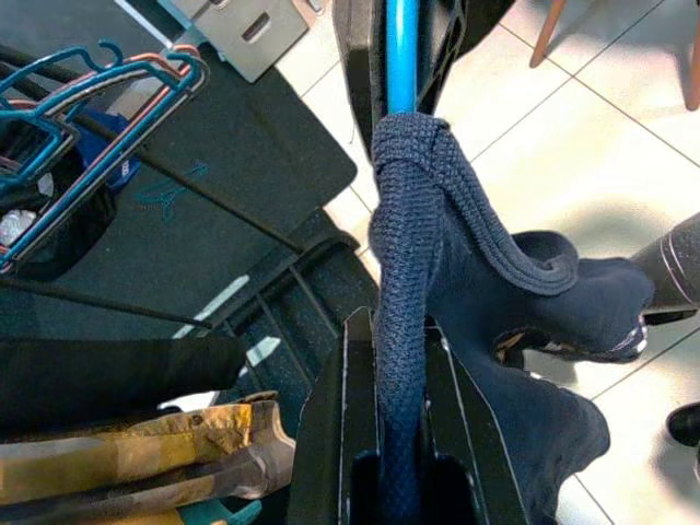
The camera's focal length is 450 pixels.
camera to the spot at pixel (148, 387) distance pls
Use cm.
The depth is 43.5 centimeters.
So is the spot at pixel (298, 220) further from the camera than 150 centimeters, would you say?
no
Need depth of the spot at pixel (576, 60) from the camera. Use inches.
Roughly 40.1 inches from the viewpoint.
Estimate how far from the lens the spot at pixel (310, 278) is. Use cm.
Its depth is about 108.0 centimeters.
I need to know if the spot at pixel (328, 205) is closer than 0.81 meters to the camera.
no
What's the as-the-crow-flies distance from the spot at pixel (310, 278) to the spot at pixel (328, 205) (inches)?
Best guess: 7.9 inches.
